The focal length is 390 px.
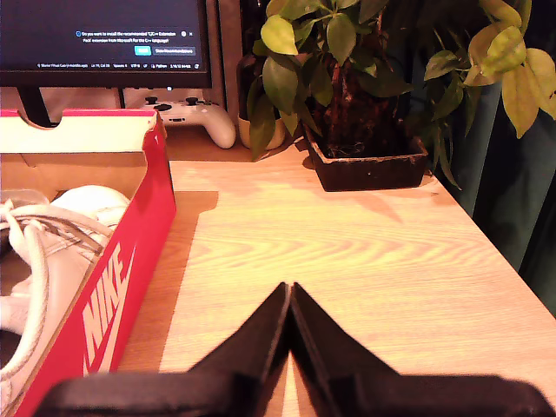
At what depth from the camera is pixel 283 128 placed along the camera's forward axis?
0.54 meters

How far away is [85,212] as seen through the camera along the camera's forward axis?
12.42 inches

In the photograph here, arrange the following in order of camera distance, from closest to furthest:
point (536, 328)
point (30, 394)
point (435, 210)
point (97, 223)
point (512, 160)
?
point (30, 394), point (97, 223), point (536, 328), point (435, 210), point (512, 160)

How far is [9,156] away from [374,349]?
13.92 inches

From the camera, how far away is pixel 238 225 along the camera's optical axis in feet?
1.29

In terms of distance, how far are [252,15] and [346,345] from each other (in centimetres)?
46.5

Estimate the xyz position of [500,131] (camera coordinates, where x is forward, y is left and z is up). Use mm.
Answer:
(576, -315, 112)

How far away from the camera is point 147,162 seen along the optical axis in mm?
308

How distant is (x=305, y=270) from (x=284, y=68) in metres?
0.21

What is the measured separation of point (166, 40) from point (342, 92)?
19.9 cm

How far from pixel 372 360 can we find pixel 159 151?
0.30 meters

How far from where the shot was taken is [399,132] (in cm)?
48.5

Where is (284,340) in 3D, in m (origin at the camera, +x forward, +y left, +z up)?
(0.108, 0.000, -0.036)

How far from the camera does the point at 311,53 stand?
0.41 metres

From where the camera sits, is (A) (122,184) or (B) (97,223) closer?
(B) (97,223)

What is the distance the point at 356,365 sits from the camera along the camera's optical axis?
81 millimetres

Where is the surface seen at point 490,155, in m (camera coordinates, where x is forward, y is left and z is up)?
(0.596, -0.310, 0.079)

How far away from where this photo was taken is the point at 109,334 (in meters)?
0.24

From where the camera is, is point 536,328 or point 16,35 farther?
point 16,35

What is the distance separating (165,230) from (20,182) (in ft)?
0.49

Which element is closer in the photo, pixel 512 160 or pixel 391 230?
pixel 391 230

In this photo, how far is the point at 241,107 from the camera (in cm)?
50.1

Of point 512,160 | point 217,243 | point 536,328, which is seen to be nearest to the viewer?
point 536,328
